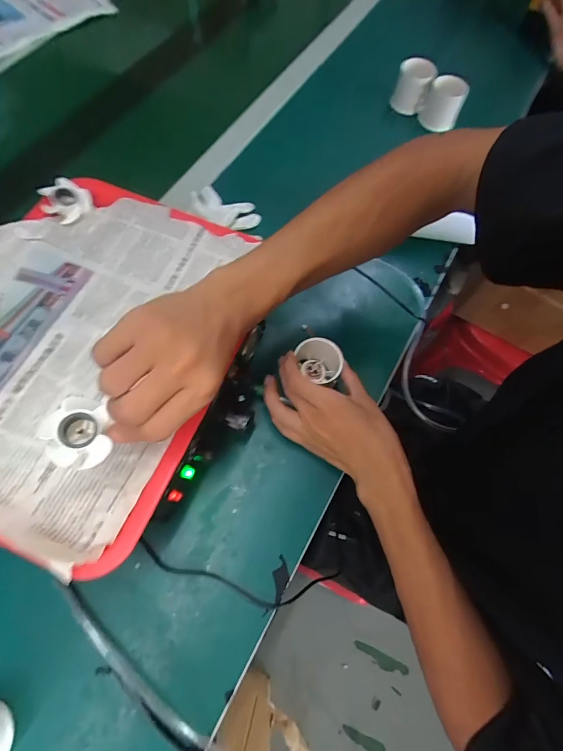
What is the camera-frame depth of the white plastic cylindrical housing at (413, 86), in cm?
59.2
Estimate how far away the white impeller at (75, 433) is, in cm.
23.2
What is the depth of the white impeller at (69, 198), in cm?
38.1
